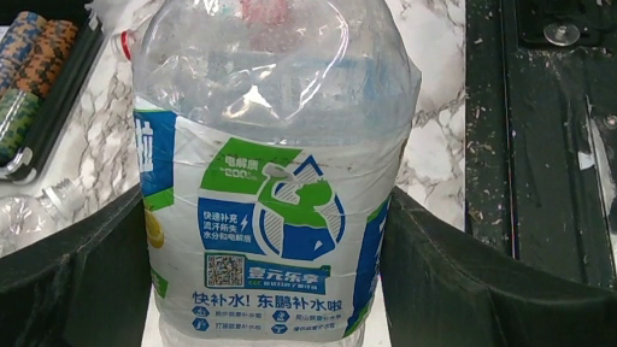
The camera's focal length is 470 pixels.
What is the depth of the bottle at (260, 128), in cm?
10.8
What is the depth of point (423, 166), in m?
0.386
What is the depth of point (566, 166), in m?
0.366
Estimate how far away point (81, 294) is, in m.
0.087
